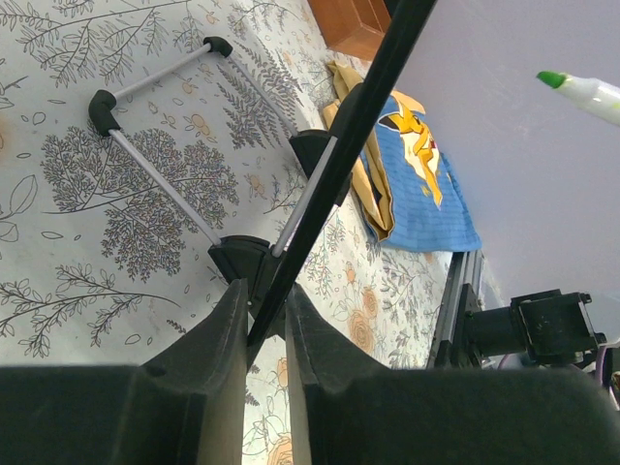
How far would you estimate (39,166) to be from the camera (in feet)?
0.58

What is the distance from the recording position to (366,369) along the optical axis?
0.241 feet

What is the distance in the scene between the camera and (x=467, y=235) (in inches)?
30.76

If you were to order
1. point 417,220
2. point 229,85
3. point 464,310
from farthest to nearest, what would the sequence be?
point 464,310 > point 417,220 > point 229,85

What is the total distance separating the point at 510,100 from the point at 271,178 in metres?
0.60

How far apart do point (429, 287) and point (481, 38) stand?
45.9cm

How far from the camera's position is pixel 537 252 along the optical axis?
0.85 metres

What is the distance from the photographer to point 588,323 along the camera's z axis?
19.73 inches

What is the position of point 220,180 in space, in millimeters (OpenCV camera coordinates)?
(-60, -35, 276)

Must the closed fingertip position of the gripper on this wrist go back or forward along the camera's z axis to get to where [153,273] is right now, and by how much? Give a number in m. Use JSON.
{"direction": "forward", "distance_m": 0.061}

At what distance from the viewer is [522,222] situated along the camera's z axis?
834 mm

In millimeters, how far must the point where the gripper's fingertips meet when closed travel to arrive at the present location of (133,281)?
87

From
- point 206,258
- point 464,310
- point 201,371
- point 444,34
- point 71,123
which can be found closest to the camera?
point 201,371

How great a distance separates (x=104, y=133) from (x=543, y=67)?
2.436ft

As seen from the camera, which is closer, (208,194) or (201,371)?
(201,371)

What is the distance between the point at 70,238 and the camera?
0.582 ft

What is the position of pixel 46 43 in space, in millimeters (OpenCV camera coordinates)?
(-132, -95, 198)

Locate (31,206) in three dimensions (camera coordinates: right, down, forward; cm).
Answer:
(-11.9, -1.1, 16.8)

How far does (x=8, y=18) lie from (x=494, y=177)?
801 millimetres

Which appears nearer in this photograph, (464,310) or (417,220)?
(417,220)

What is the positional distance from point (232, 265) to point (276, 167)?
124mm

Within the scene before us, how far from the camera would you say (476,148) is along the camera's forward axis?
809 mm

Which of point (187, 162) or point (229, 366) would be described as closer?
point (229, 366)

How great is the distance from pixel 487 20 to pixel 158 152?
68.6 centimetres

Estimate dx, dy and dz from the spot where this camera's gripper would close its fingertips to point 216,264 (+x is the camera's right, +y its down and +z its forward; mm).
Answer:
(-41, -1, 94)

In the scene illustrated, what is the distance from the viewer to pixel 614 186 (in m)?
0.76

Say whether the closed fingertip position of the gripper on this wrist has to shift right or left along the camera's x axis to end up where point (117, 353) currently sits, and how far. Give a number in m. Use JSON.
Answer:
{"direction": "left", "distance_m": 0.071}
